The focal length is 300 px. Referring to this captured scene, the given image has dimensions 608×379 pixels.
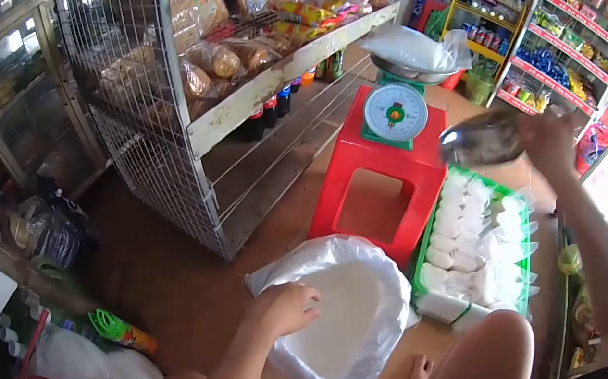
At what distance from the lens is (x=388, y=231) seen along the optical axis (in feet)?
4.078

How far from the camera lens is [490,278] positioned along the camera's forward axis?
77.5 cm

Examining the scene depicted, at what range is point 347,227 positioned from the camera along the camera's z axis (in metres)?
1.162

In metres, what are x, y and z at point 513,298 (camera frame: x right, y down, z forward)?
(0.674, 0.350, 0.737)

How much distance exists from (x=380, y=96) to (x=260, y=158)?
649 mm

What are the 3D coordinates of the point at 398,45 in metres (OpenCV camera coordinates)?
(0.170, -0.275, 0.493)

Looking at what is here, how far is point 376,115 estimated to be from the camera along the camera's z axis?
627mm

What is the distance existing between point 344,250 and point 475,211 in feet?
1.992

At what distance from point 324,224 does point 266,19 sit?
29.46 inches

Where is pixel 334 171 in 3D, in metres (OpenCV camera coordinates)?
(0.077, -0.046, 0.745)

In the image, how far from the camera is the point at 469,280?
0.776 meters

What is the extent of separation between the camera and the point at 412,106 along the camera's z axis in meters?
0.591

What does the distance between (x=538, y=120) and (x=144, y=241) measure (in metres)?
1.181

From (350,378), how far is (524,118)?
0.626 metres

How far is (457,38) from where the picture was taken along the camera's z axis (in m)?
0.477

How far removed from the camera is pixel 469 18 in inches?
69.02

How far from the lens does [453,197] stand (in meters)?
0.985

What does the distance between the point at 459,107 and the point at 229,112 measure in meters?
1.711
